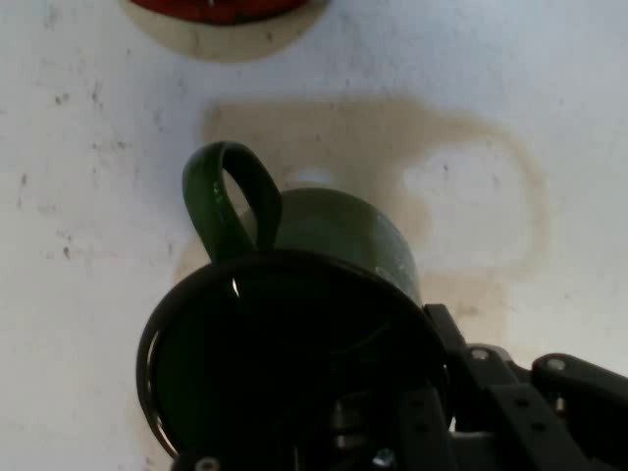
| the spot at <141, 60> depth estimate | 24.7 centimetres |
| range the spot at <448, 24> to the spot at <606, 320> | 14.5 centimetres |
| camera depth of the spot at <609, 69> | 23.2 centimetres |
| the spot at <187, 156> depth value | 25.7 centimetres |
